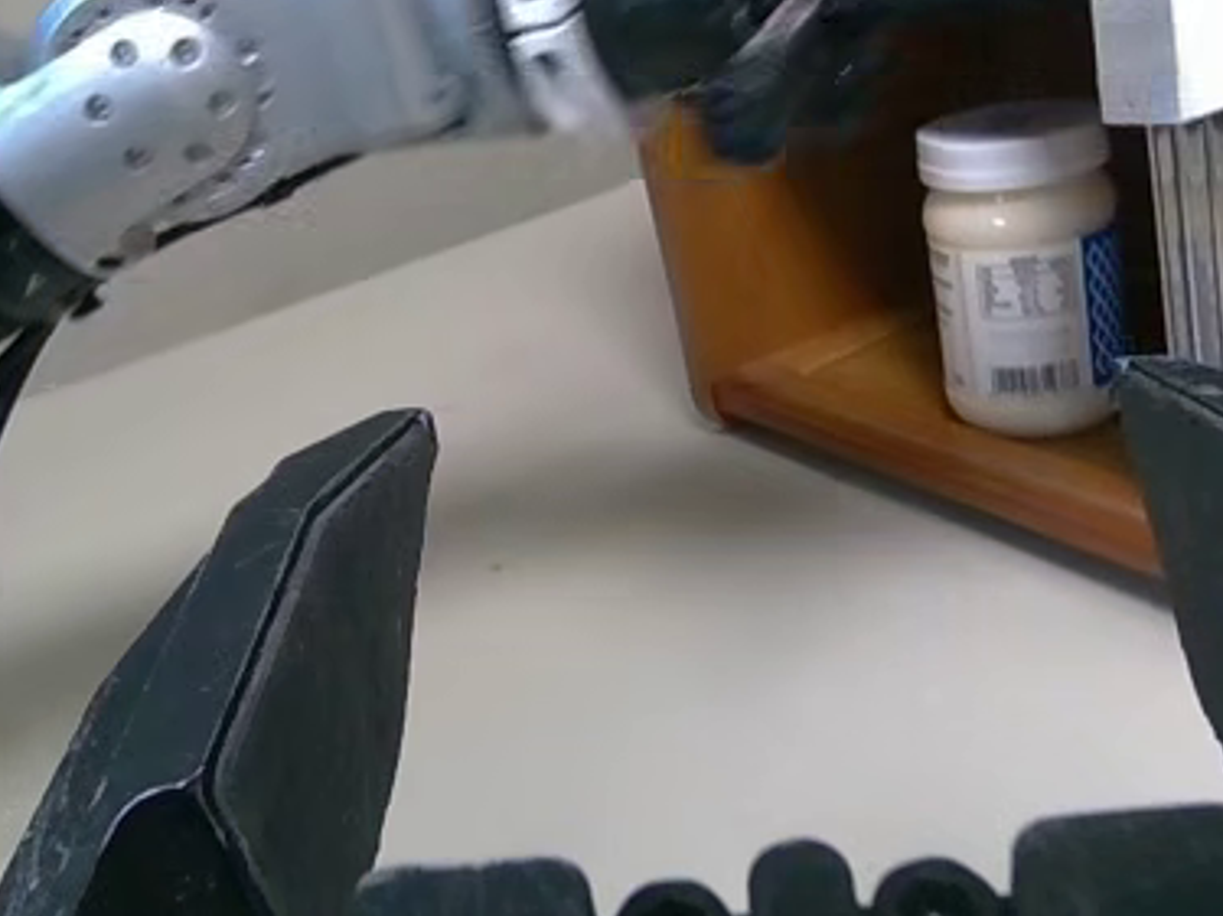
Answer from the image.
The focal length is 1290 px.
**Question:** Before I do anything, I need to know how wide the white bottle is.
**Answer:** 5.4 cm

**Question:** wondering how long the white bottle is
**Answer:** 10.1 cm

